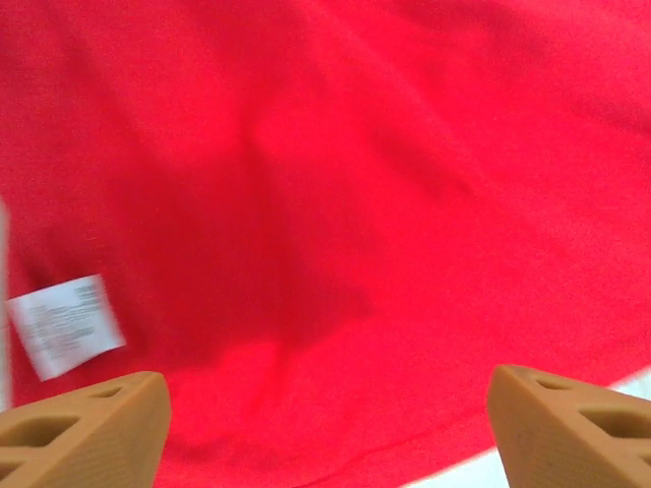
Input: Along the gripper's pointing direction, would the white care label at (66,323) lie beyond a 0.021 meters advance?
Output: yes
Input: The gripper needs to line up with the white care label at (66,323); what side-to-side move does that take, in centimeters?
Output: left 9.5 centimeters
